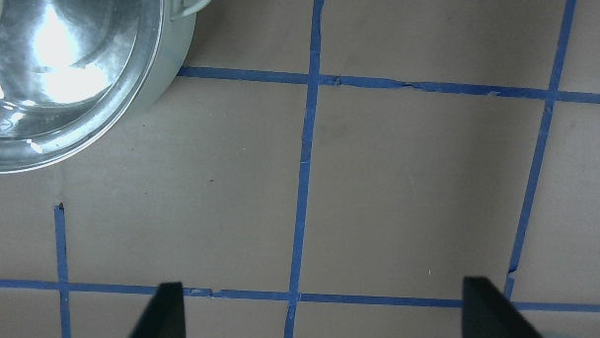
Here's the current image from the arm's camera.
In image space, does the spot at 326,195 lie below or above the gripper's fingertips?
above
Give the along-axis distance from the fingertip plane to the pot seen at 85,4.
approx. 22.4 centimetres
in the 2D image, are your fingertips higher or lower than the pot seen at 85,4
lower
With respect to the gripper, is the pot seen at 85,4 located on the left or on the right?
left
